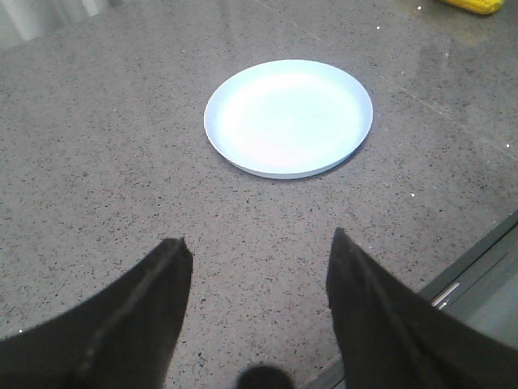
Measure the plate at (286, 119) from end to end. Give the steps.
Physical size ≈ 18.1 cm
Opposite edges: (204, 119), (371, 119)
Size in the image = 371 − 204 = 167 px
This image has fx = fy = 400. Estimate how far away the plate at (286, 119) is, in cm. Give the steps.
Distance from the camera = focal length × physical size ÷ size in the image = 400 × 18.1 ÷ 167 = 43.4 cm
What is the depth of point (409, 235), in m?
0.35
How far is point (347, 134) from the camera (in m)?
0.42
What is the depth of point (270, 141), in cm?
42.9
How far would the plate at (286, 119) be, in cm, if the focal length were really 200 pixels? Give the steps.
Distance from the camera = focal length × physical size ÷ size in the image = 200 × 18.1 ÷ 167 = 21.7 cm
